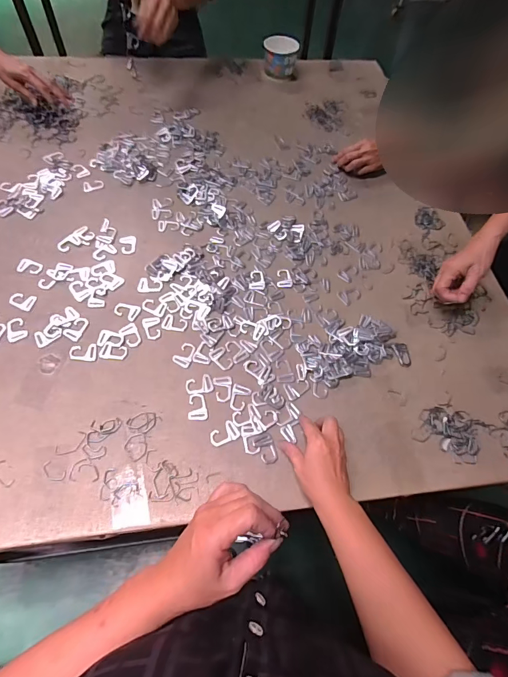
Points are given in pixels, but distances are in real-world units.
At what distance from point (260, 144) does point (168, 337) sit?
59.5 cm

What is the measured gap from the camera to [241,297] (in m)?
0.69

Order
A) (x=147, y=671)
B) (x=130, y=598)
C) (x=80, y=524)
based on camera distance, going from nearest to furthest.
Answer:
(x=147, y=671) → (x=130, y=598) → (x=80, y=524)

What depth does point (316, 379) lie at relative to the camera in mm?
608

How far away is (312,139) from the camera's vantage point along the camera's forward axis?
95.3cm

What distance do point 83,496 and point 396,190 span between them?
0.88 meters

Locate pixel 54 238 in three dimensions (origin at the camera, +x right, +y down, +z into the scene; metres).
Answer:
(-0.390, -0.196, 0.734)

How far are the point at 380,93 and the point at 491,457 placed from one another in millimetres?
1033

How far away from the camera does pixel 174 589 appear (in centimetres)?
31.9

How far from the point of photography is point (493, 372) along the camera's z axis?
2.099 ft

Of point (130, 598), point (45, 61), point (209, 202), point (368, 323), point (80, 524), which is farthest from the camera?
point (45, 61)

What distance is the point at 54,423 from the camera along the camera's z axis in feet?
1.80

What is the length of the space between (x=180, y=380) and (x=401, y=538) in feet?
2.64

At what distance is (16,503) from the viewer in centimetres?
50.0

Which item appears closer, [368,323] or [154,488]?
[154,488]

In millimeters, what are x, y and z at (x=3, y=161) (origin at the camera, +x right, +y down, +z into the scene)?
(-567, -401, 849)

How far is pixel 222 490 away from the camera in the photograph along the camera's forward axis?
15.29 inches

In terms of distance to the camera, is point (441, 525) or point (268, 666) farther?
point (441, 525)

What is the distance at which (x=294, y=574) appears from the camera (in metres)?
0.42

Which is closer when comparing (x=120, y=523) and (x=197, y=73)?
(x=120, y=523)

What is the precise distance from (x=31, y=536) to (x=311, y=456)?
14.79 inches

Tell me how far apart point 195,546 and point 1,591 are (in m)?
1.24

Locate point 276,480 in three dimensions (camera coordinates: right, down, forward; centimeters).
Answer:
(3.1, 20.1, 52.8)
